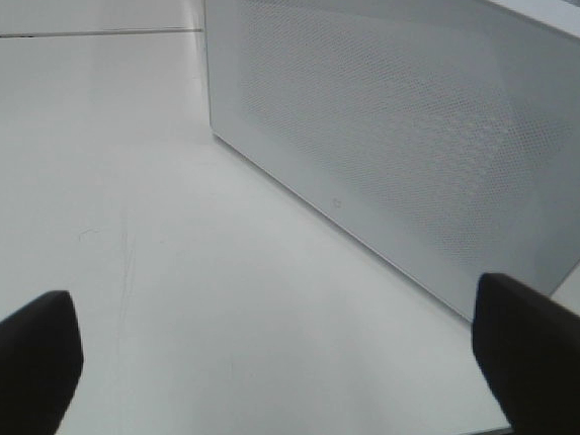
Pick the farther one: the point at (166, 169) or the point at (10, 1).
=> the point at (10, 1)
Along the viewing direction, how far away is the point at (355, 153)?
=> about 39.7 centimeters
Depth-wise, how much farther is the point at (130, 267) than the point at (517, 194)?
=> about 12.8 centimeters
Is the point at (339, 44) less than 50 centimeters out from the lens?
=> yes
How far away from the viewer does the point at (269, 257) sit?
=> about 45.5 centimeters
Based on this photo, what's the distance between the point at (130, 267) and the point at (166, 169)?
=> about 12.4 centimeters
